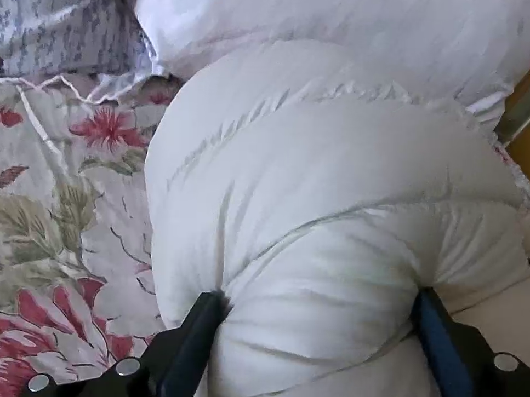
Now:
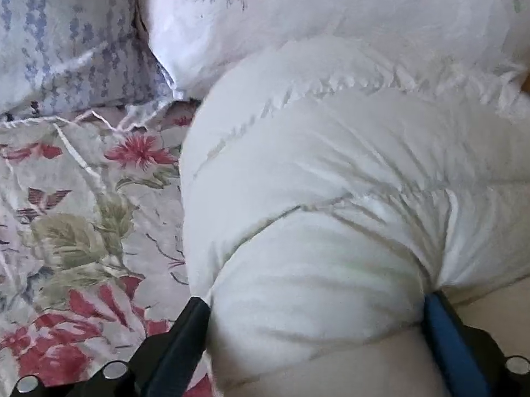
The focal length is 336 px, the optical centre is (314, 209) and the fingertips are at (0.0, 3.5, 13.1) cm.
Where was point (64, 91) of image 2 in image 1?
[34, 50]
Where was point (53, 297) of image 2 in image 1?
[1, 297]
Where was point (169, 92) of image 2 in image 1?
[148, 65]
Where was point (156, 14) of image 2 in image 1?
out of view
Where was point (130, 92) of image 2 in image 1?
[105, 59]
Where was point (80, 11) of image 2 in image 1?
out of view
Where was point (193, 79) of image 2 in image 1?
[178, 53]
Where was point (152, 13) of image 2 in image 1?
out of view
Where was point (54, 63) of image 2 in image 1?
[28, 17]
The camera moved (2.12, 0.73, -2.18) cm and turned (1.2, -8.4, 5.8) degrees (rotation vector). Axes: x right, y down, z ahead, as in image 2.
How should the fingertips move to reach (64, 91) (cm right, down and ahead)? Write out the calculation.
Match in image 1: (34, 50)
Lens distortion: too large to triangulate
Depth ≈ 20.3 cm
Right of the camera ≈ -20.2 cm
Down from the camera ≈ -9.5 cm
Offset = (right, down, depth) - fingertips = (-20.2, -9.5, 20.3) - (0.0, 3.5, 13.1) = (-20.2, -13.0, 7.2) cm
Is that point where the fingertips would close? no
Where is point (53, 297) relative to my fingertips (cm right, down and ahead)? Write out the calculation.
Match in image 1: (1, 297)
Lens distortion: too large to triangulate
Depth ≈ 13.4 cm
Right of the camera ≈ -13.9 cm
Down from the camera ≈ 4.6 cm
Offset = (right, down, depth) - fingertips = (-13.9, 4.6, 13.4) - (0.0, 3.5, 13.1) = (-13.9, 1.1, 0.3) cm
Is that point where the fingertips would close? no
